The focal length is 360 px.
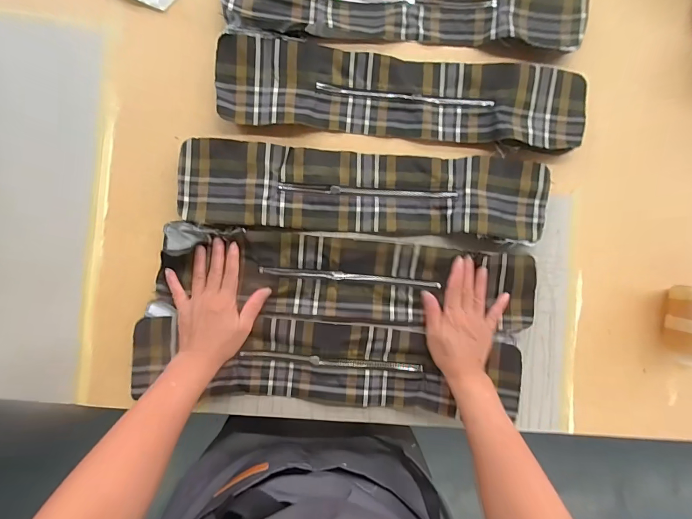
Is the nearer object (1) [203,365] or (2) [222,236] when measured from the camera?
(1) [203,365]

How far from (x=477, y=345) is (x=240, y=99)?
0.475 metres

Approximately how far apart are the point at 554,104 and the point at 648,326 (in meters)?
0.375

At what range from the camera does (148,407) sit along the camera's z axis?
370 millimetres

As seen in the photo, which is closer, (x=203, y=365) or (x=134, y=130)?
(x=203, y=365)

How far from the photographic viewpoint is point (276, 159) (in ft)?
1.637

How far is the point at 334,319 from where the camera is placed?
51.5 cm

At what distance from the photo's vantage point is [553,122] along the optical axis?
1.729ft

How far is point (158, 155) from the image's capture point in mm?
517

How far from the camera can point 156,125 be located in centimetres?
51.4

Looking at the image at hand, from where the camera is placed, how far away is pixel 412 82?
1.738 ft

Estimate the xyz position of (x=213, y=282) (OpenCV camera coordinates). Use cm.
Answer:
(-18.3, 3.2, 49.6)

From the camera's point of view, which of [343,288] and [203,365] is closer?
[203,365]

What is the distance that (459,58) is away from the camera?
1.746 ft

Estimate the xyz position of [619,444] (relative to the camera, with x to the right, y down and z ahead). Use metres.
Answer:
(1.154, 0.781, 1.513)

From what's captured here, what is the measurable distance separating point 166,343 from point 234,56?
40.7 cm

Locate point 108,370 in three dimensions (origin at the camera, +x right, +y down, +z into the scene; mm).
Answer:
(-336, 156, 505)

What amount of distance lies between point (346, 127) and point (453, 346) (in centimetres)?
34.8

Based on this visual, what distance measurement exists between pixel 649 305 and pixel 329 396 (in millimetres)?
520

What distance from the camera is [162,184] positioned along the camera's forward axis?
1.710 feet

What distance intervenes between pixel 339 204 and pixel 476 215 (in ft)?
0.646
